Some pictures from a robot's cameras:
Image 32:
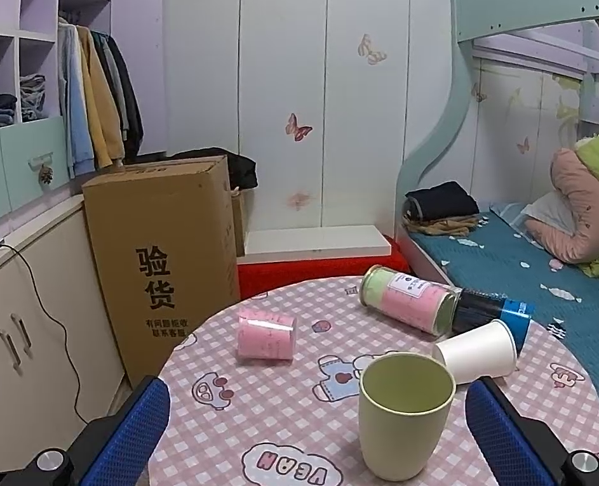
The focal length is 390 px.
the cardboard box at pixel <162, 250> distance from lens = 3.8 feet
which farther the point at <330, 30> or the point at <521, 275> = the point at <330, 30>
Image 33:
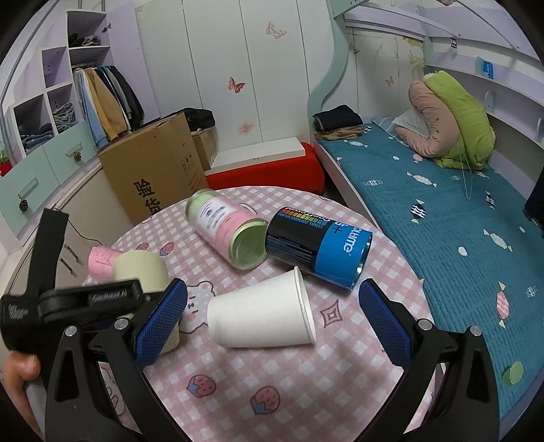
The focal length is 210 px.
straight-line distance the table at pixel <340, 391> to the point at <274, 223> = 0.6 feet
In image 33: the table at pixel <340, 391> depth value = 0.4 feet
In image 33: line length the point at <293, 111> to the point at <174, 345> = 5.2 feet
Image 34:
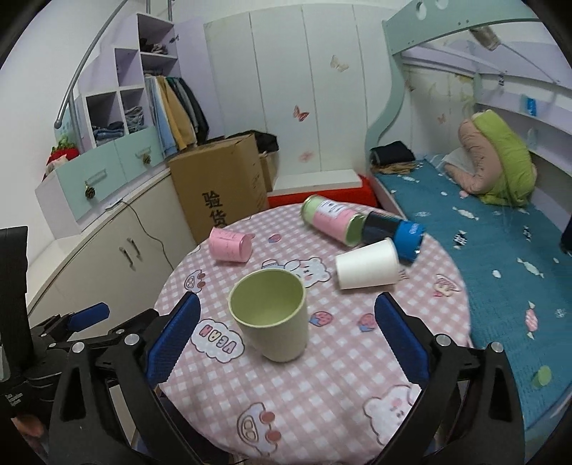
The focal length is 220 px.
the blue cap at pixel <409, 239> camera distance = 1.1 feet
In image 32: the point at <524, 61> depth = 5.4 feet
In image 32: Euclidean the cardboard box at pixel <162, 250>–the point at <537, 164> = 6.4 feet
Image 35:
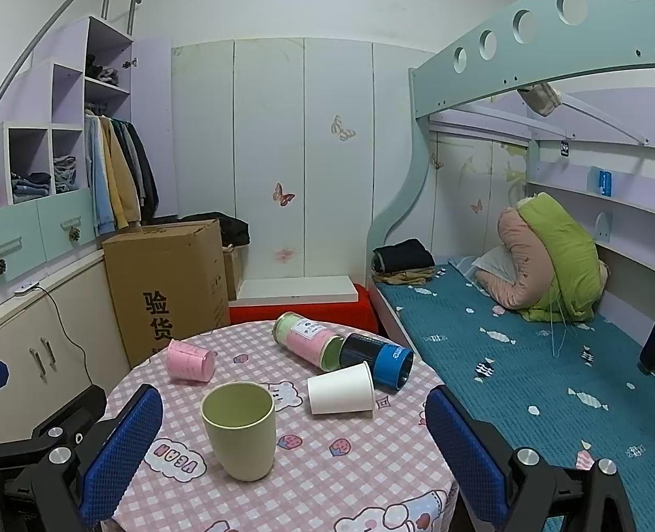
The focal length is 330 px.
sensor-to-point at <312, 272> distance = 6.5 feet
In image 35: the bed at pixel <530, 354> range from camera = 3.5 feet
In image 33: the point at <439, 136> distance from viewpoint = 2.7 feet
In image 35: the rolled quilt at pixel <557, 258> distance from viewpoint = 4.1 feet
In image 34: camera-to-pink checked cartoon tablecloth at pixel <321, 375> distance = 0.7 feet
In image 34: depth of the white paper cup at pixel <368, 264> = 1.0 feet
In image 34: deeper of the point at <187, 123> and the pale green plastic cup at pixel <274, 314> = the point at <187, 123>
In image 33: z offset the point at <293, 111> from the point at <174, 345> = 4.1 feet
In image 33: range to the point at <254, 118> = 4.7 feet
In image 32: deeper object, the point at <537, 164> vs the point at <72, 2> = the point at <537, 164>
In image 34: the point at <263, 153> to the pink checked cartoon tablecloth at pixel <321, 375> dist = 4.6 feet
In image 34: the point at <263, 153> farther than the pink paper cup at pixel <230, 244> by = 3.4 feet
